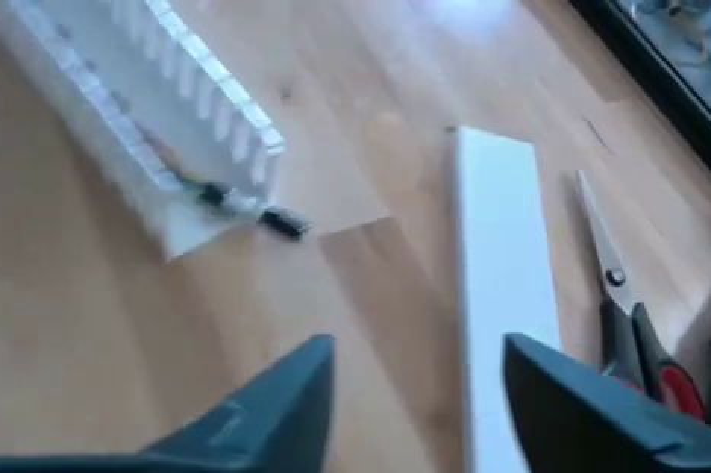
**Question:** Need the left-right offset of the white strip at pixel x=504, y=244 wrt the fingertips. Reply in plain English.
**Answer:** Lining my fingers up with the white strip at pixel x=504, y=244 takes a sideways move of 5.7cm right.

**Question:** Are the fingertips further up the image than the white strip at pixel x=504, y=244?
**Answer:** No.

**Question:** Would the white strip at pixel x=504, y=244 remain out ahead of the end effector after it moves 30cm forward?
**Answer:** no

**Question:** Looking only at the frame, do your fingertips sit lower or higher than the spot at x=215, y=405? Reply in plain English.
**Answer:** The fingertips are higher in the frame.

